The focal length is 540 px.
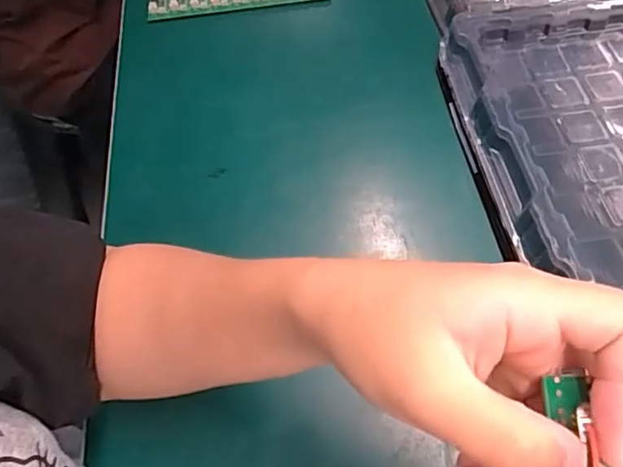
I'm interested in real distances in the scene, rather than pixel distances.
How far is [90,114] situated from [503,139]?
2.052 feet

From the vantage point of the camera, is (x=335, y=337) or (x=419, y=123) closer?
(x=335, y=337)

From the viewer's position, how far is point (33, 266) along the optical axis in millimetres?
281

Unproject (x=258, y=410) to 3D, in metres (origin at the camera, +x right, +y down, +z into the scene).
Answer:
(-0.031, 0.108, 0.366)

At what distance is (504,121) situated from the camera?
393mm

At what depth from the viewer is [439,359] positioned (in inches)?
6.32

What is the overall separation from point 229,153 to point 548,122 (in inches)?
10.65

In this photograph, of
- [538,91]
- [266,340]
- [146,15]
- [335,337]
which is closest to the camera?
[335,337]

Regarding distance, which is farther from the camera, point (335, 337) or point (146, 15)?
point (146, 15)

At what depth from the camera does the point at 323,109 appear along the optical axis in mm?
488

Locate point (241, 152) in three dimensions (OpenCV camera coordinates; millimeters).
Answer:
(-59, -73, 473)

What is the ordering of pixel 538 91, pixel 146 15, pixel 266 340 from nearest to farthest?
pixel 266 340 < pixel 538 91 < pixel 146 15

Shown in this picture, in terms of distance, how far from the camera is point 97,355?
31.2 cm

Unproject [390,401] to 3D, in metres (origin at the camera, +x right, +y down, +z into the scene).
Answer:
(0.025, 0.049, 0.172)

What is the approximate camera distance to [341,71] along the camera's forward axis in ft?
1.661

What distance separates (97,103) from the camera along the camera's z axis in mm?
789

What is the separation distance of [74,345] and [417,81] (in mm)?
345

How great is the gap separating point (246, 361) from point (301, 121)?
275 mm

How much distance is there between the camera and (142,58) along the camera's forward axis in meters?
0.533

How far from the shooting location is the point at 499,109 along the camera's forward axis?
1.316 feet

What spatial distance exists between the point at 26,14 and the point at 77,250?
564 millimetres

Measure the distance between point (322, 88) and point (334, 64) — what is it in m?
0.034

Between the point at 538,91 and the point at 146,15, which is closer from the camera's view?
the point at 538,91
